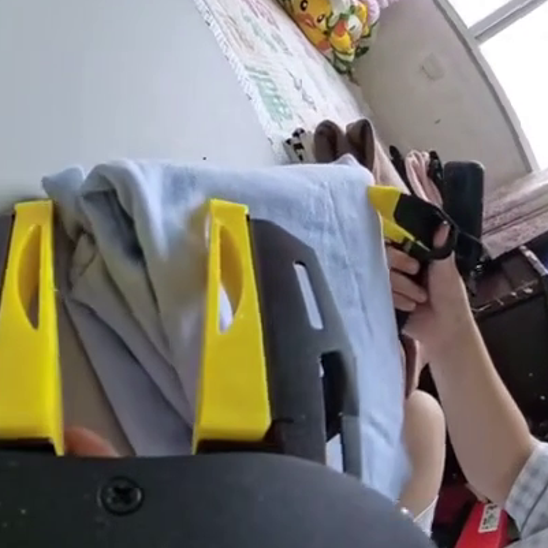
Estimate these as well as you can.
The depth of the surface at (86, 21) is 20.9 centimeters.
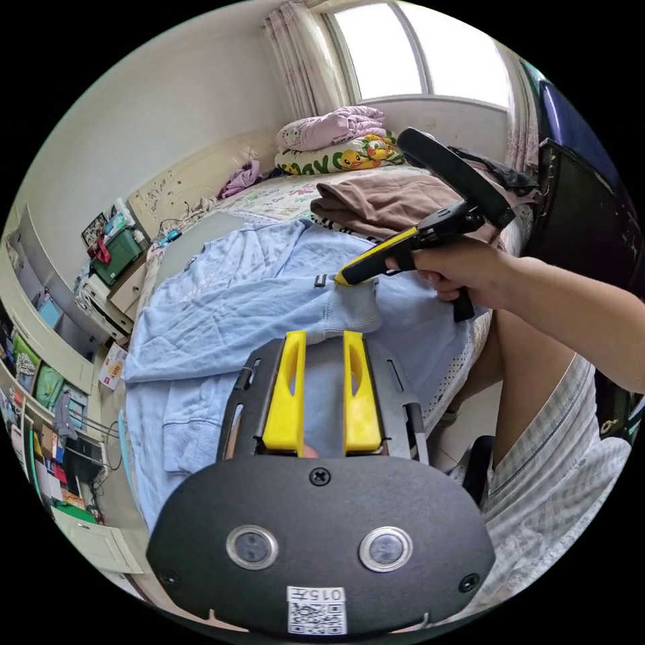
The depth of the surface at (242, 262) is 37.7 centimeters.
